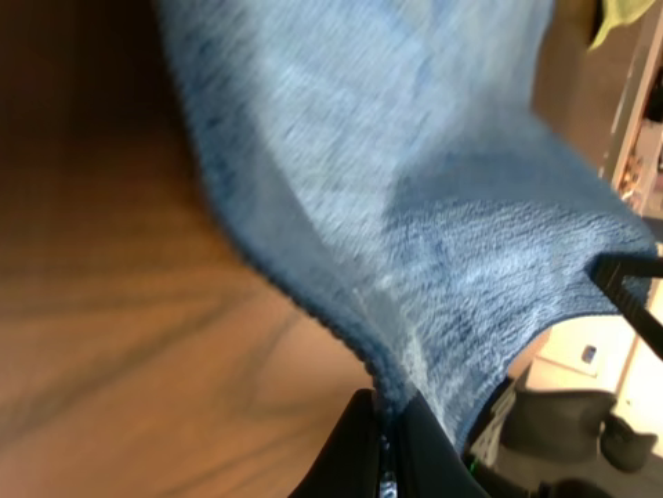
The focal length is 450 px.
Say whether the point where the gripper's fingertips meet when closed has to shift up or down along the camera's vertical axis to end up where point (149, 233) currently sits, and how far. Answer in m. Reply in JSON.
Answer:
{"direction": "up", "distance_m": 0.038}

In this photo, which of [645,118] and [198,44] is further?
[645,118]

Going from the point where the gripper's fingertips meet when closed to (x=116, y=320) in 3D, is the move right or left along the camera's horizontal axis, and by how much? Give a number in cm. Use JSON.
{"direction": "left", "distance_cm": 6.8}

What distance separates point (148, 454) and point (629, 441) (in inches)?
62.35

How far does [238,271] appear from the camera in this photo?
0.520 feet

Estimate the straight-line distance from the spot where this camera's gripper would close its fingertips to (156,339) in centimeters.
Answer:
7.8

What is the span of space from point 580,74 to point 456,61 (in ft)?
1.052

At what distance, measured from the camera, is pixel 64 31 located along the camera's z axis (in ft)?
0.328

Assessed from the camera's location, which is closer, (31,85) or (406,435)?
(406,435)

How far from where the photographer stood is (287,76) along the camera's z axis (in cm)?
15.1

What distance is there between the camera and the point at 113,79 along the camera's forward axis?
0.110 m

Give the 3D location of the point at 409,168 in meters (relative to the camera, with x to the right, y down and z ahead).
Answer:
(0.039, -0.040, 0.222)

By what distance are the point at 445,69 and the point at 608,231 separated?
123mm

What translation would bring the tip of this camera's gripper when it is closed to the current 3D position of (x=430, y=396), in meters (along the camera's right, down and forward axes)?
(0.027, 0.020, 0.066)

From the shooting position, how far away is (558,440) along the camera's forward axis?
1.295m

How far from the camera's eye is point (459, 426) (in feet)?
0.565

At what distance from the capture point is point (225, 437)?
178 mm

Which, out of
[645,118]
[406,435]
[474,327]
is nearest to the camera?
[406,435]

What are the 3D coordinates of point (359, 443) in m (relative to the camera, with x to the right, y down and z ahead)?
(0.004, 0.030, 0.069)

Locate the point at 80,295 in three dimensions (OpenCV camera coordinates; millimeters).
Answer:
(-63, 12, 120)

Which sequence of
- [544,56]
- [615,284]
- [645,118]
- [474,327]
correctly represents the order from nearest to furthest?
[474,327]
[615,284]
[544,56]
[645,118]

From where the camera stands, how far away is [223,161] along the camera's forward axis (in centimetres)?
14.0

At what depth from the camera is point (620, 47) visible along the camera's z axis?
605 millimetres

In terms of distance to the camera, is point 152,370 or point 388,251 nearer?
point 152,370

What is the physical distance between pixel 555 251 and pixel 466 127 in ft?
0.306

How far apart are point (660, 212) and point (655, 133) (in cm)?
54.3

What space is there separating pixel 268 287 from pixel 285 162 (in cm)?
4.7
